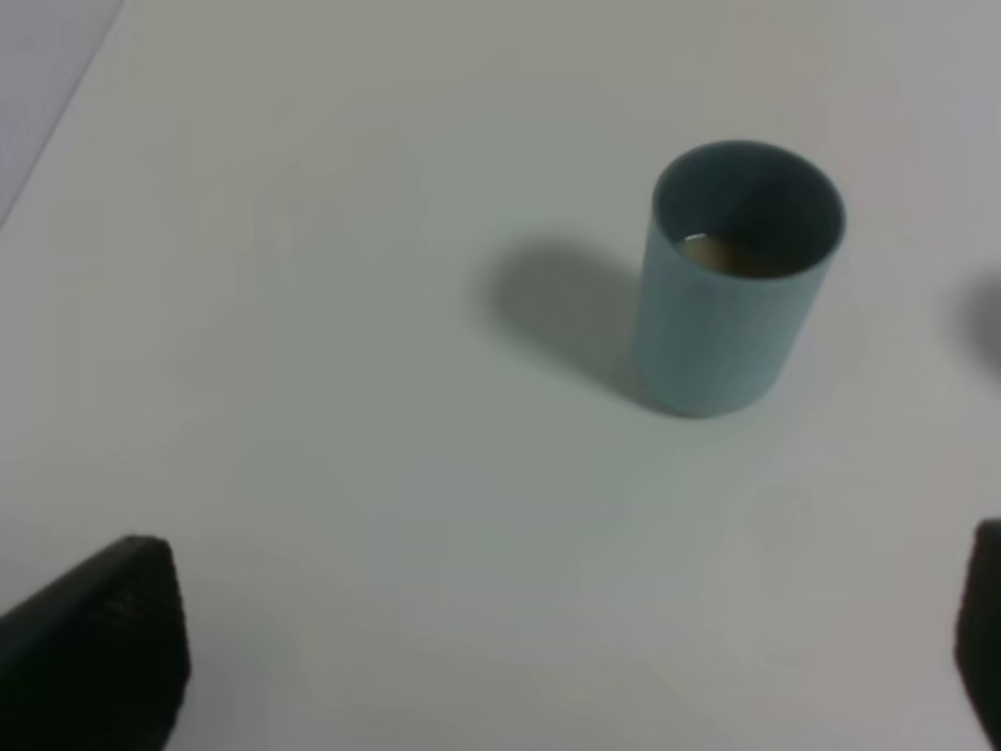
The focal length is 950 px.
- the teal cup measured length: 4.3 inches
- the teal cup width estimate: 2.6 inches
